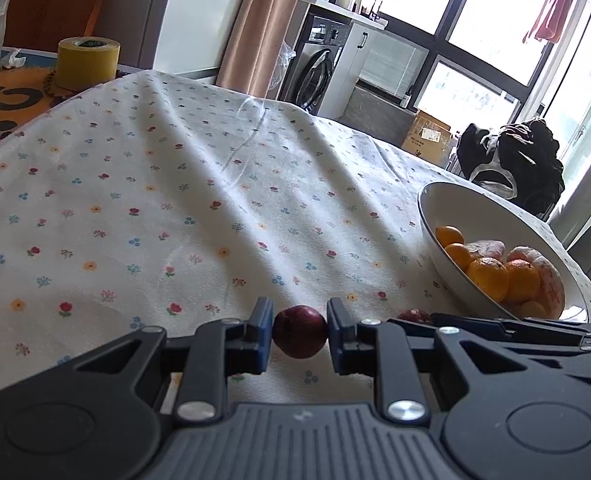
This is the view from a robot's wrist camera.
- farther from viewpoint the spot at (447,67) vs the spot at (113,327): The spot at (447,67)
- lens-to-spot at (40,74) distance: 331 mm
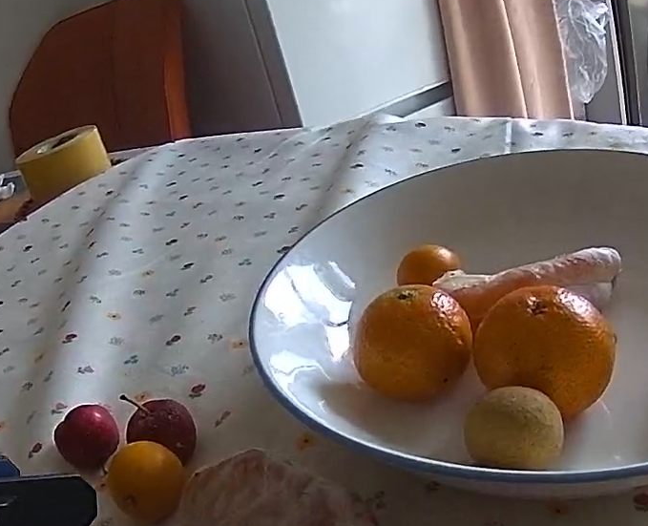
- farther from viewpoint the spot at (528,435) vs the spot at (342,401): The spot at (342,401)
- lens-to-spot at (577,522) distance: 178 mm
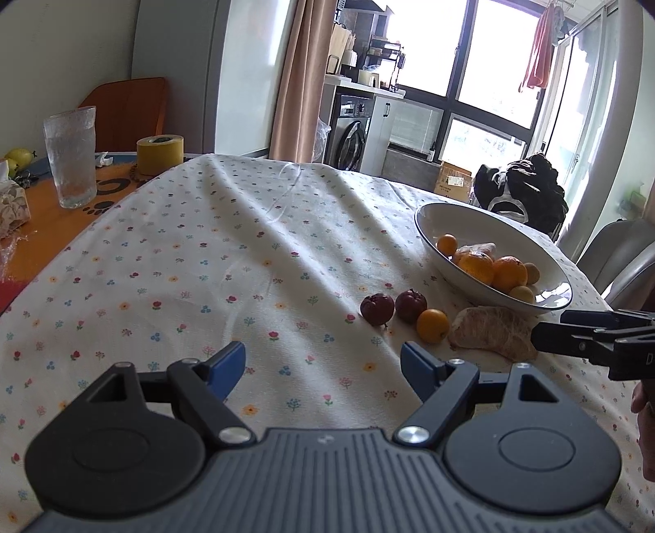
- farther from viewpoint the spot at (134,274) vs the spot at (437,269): The spot at (437,269)
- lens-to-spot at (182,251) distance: 253 mm
